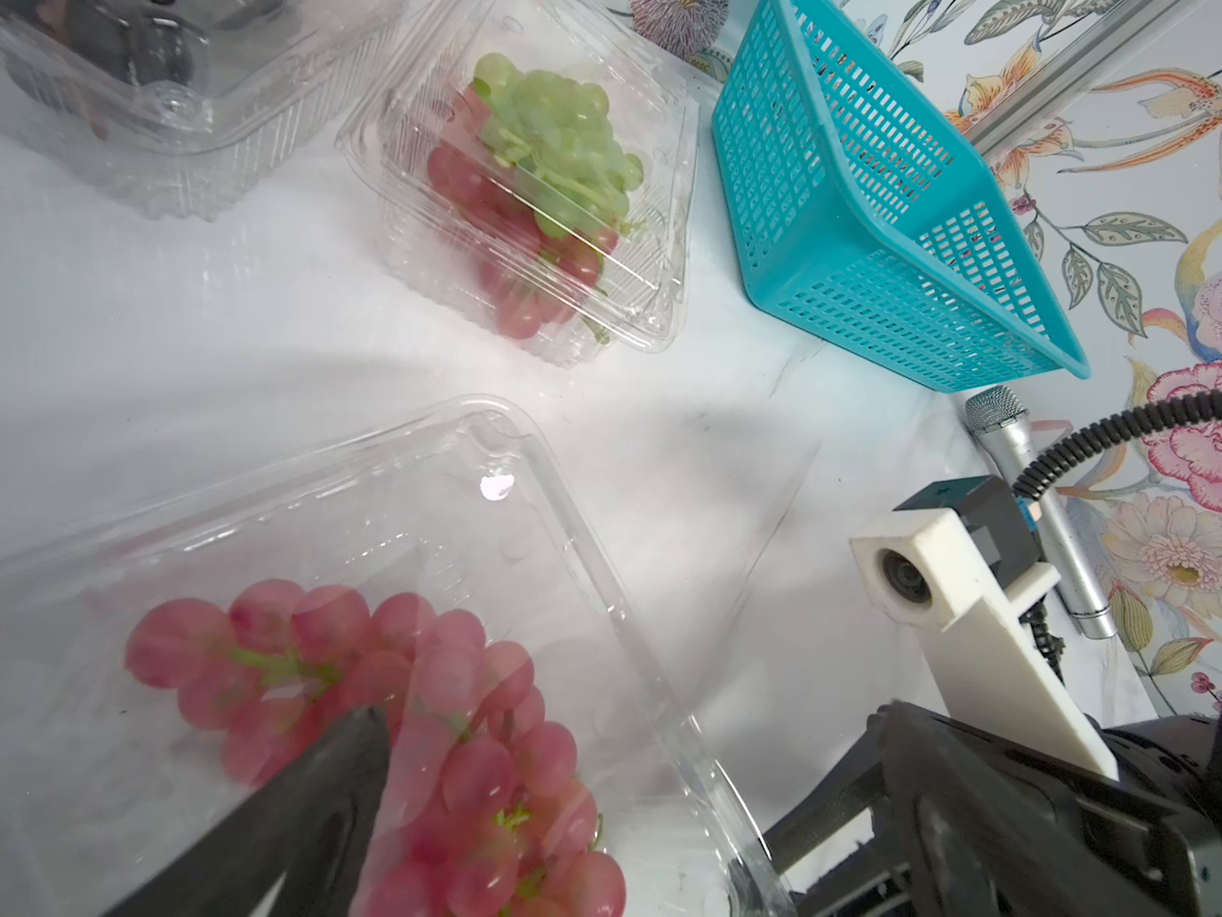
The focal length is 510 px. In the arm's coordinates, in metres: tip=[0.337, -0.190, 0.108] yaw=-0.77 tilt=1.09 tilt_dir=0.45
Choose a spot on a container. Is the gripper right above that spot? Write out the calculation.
Container: at (70, 785)
Spot straight below the gripper: (467, 746)
Gap right in the picture: about -0.091 m
Gap up in the picture: about -0.008 m
Picture right, in the arm's axes = (cos(yaw), sin(yaw)) = (cos(-0.77), sin(-0.77)) = (0.718, -0.696)
Picture up, in the arm's axes = (-sin(yaw), cos(yaw)) = (0.696, 0.718)
Move = gap right * picture right + gap up * picture up = -0.091 * (0.718, -0.696) + (-0.008) * (0.696, 0.718) = (-0.071, 0.058) m
Target = tip + move = (0.337, -0.190) + (-0.071, 0.058) = (0.266, -0.132) m
Length of the move = sqrt((-0.071)^2 + 0.058^2) = 0.092 m
Lined up (within 0.02 m)? 0.092 >= 0.02, so no
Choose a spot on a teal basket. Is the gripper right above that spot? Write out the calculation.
Teal basket: at (880, 240)
Spot straight below the gripper: (467, 746)
Gap right in the picture: about 0.149 m
Gap up in the picture: about 0.220 m
Picture right, in the arm's axes = (cos(yaw), sin(yaw)) = (cos(-0.77), sin(-0.77)) = (0.718, -0.696)
Picture up, in the arm's axes = (-sin(yaw), cos(yaw)) = (0.696, 0.718)
Move = gap right * picture right + gap up * picture up = 0.149 * (0.718, -0.696) + 0.220 * (0.696, 0.718) = (0.260, 0.054) m
Target = tip + move = (0.337, -0.190) + (0.260, 0.054) = (0.597, -0.136) m
Length of the move = sqrt(0.260^2 + 0.054^2) = 0.266 m
Lined up (within 0.02 m)? 0.266 >= 0.02, so no
